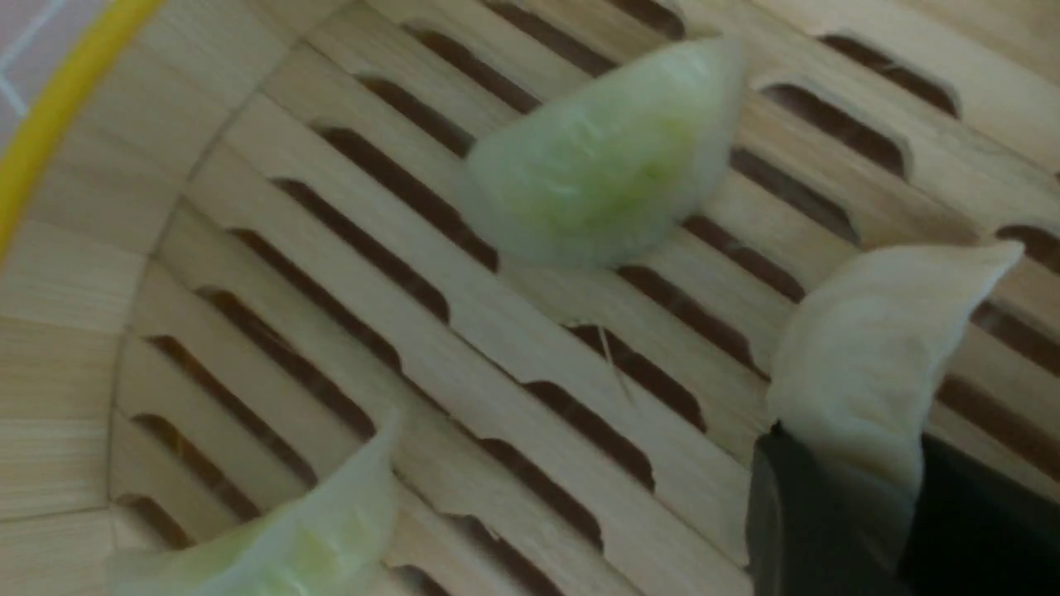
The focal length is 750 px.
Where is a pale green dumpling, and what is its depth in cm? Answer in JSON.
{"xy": [590, 176], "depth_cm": 12.9}
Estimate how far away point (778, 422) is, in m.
0.12
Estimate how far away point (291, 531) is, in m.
0.12
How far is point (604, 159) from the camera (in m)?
0.13
